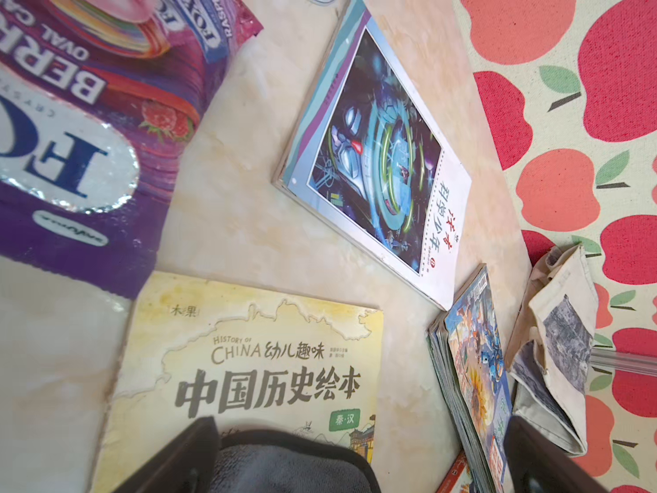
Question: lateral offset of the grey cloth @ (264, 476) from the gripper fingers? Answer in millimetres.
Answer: 60 millimetres to the left

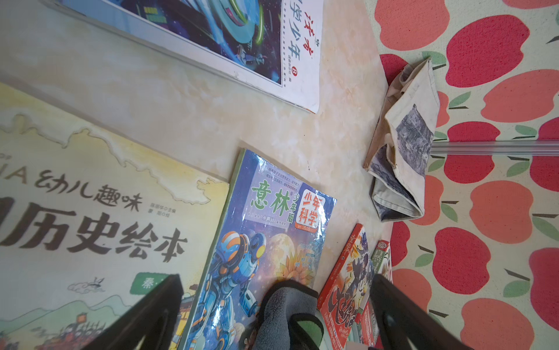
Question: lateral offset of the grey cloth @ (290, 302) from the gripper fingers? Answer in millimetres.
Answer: 17 millimetres to the right

